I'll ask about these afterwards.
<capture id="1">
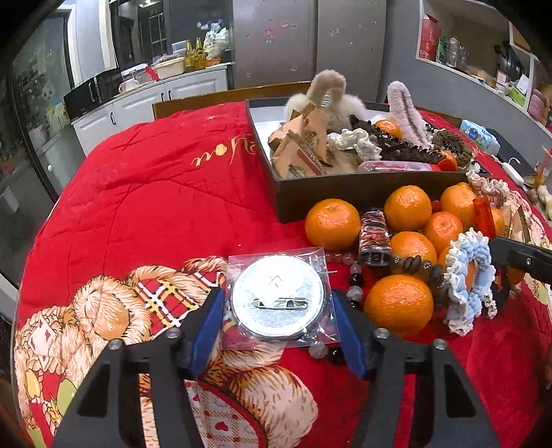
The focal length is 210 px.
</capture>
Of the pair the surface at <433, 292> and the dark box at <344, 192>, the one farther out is the dark box at <344, 192>.
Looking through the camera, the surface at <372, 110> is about 29.0 cm away.
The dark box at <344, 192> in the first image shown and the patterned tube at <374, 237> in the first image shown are 4.5 cm apart.
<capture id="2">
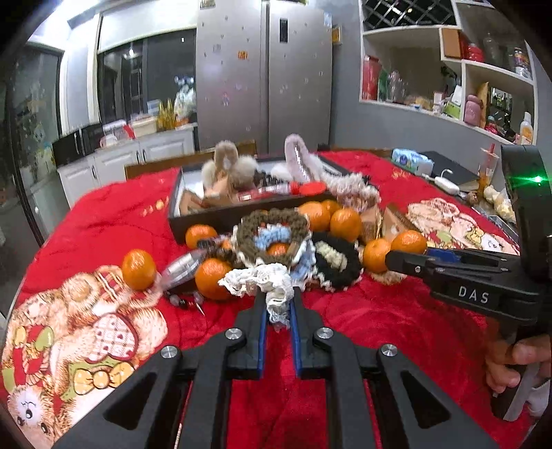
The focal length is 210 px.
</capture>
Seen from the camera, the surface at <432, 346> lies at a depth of 12.9 cm.
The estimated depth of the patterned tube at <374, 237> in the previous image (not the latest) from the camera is 11.1 cm.
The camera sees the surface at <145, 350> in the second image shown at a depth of 12.8 cm.
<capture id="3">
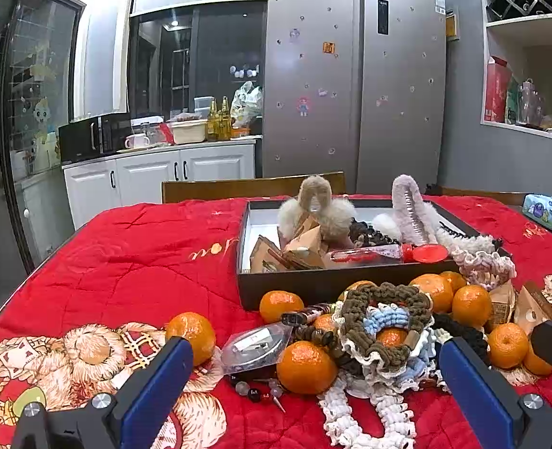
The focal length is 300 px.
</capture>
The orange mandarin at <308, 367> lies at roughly 16.0 cm from the camera.
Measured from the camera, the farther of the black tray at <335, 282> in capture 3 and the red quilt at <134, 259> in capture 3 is the red quilt.
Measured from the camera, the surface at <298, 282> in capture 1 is 11.3 cm away.
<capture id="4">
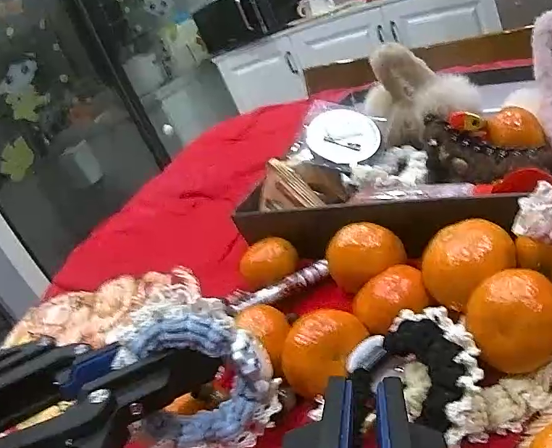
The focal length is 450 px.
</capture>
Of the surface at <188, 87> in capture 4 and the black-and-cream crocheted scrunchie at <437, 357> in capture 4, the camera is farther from the surface at <188, 87> in capture 4.
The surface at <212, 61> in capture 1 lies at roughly 107.9 cm from the camera.
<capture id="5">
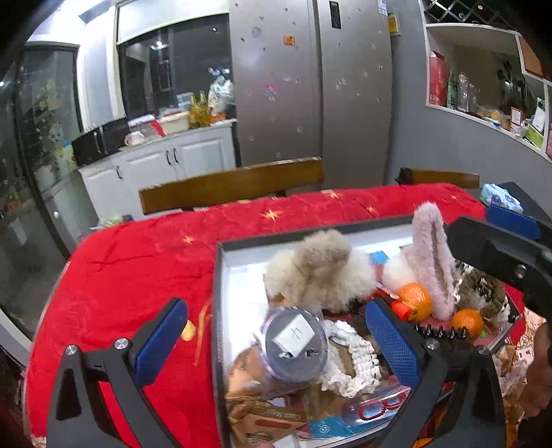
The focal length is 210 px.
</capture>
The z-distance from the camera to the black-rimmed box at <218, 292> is 18.2 cm.
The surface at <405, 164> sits 104.6 cm from the camera.
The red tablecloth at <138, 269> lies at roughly 24.7 cm from the camera.
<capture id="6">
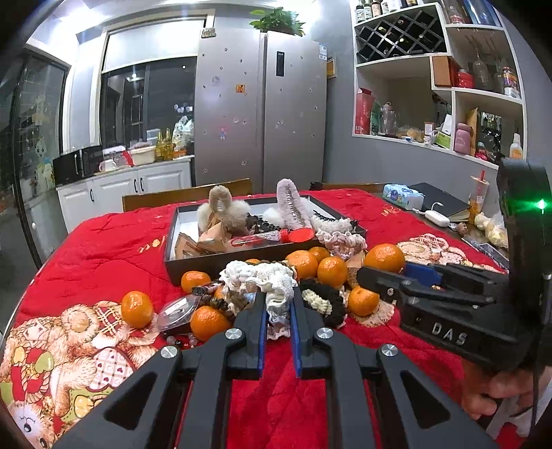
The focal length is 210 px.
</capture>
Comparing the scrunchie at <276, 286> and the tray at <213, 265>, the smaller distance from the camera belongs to the scrunchie.
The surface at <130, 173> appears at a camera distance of 132.2 cm.
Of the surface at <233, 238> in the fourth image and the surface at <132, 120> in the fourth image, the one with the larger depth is the surface at <132, 120> in the fourth image.
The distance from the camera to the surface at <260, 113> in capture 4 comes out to 67.0 cm.
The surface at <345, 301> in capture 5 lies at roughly 15.6 cm from the camera.
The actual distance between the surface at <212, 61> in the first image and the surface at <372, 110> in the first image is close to 145.6 cm.
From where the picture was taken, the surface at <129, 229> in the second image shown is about 27.1 cm away.
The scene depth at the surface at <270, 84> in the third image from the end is 200.0 cm.
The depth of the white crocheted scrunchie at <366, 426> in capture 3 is 14.1 cm.
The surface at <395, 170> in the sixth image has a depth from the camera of 95.2 cm.
